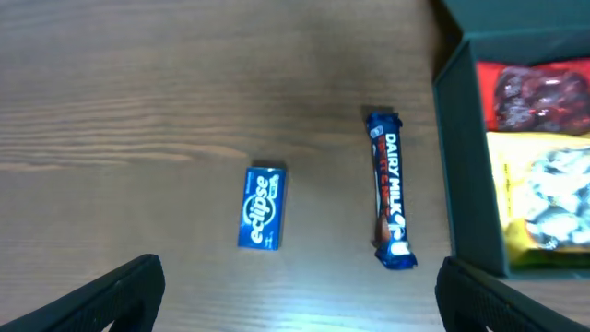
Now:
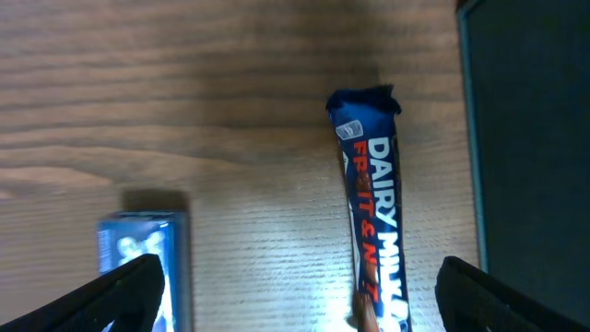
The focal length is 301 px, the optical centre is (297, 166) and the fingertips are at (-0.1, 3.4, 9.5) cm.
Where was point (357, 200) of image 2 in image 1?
[379, 165]
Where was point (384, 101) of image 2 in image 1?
[395, 120]
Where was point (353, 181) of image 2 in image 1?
[377, 156]
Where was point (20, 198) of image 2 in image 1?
[198, 160]
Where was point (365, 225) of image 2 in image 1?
[383, 177]
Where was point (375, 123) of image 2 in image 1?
[389, 128]
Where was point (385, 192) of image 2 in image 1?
[393, 158]
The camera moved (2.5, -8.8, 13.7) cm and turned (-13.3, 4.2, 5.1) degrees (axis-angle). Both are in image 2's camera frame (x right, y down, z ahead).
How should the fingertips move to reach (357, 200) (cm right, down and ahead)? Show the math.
Same point in image 1: (379, 165)
Lens distortion: small
With the camera's turn undone = (379, 165) rotated by (13.3, -4.2, -5.1) degrees = (354, 88)
Parallax in y = 88 − 200 = -112 px
Pixels from centre = 88 − 166 = -78 px
Depth = (focal length × move down − pixels from centre × move ahead) / parallax = (301 × (-8.8) − (-78) × 13.7) / (-112) = (-2648.8 − (-1068.6)) / (-112) = -1580.2 / (-112) = 14.1 cm
Right of the camera = (x − centre x) × depth / focal length = (357 − 297) × 14.1 / 301 = 2.8 cm
Down from the camera = (y − centre y) × depth / focal length = (200 − 166) × 14.1 / 301 = 1.6 cm
From the fingertips = (right, down, depth) − fingertips = (2.8, 1.6, 14.1) − (-0.1, 3.4, 9.5) = (2.9, -1.8, 4.6) cm
Is that point where the fingertips would close? no
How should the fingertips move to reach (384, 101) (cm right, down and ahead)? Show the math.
Same point in image 1: (395, 120)
Lens distortion: small
With the camera's turn undone = (395, 120) rotated by (13.3, -4.2, -5.1) degrees = (369, 38)
Parallax in y = 38 − 101 = -63 px
Pixels from centre = 38 − 166 = -128 px
Depth = (focal length × move down − pixels from centre × move ahead) / parallax = (301 × (-8.8) − (-128) × 13.7) / (-63) = (-2648.8 − (-1753.6)) / (-63) = -895.2 / (-63) = 14.2 cm
Right of the camera = (x − centre x) × depth / focal length = (384 − 297) × 14.2 / 301 = 4.1 cm
Down from the camera = (y − centre y) × depth / focal length = (101 − 166) × 14.2 / 301 = -3.1 cm
From the fingertips = (right, down, depth) − fingertips = (4.1, -3.1, 14.2) − (-0.1, 3.4, 9.5) = (4.2, -6.5, 4.7) cm
Is that point where the fingertips would close? no
